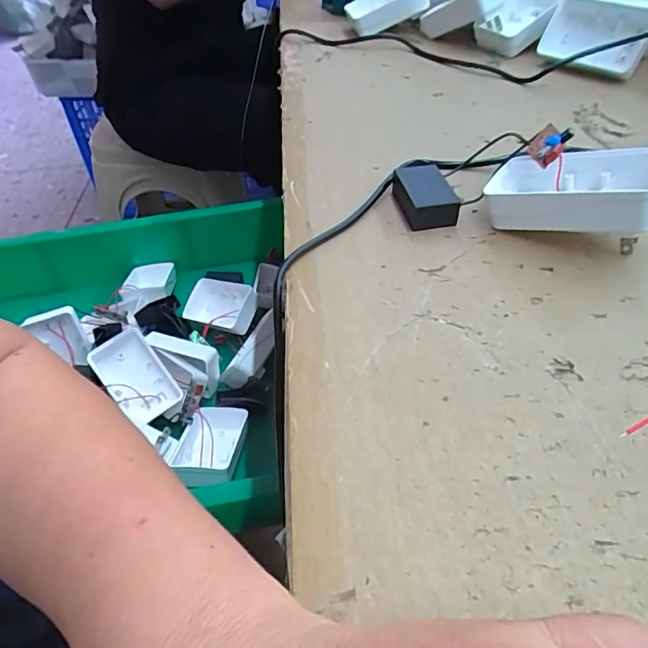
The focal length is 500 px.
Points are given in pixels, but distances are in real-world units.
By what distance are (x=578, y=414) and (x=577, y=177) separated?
16.4 cm

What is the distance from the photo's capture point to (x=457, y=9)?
502 millimetres

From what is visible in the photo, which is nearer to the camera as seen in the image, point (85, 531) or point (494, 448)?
point (85, 531)

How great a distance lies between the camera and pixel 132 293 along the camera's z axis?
1.985 feet

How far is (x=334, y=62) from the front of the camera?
528 mm

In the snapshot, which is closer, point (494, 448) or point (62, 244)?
point (494, 448)

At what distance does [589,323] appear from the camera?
0.25 m

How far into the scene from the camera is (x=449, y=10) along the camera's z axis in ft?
1.67

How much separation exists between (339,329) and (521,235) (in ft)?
0.43

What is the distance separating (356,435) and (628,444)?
109 millimetres

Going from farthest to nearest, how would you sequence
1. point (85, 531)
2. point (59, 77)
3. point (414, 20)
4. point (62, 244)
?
point (59, 77), point (62, 244), point (414, 20), point (85, 531)

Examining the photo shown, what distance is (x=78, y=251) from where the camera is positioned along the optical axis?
25.99 inches

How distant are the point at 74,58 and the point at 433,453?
157.0cm

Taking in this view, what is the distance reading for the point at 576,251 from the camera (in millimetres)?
290

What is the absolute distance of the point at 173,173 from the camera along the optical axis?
1018mm

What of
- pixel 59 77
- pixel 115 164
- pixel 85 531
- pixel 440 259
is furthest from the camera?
pixel 59 77

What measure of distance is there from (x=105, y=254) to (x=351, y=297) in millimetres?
511

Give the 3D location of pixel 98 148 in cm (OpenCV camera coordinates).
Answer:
(-48.2, -37.5, 107.0)

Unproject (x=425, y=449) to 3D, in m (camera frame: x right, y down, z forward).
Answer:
(0.041, 0.051, 0.203)

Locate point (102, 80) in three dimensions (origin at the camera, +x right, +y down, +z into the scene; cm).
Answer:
(-41.2, -45.4, 92.9)

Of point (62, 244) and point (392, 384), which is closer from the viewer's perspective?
point (392, 384)

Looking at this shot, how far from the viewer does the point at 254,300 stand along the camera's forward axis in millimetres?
589
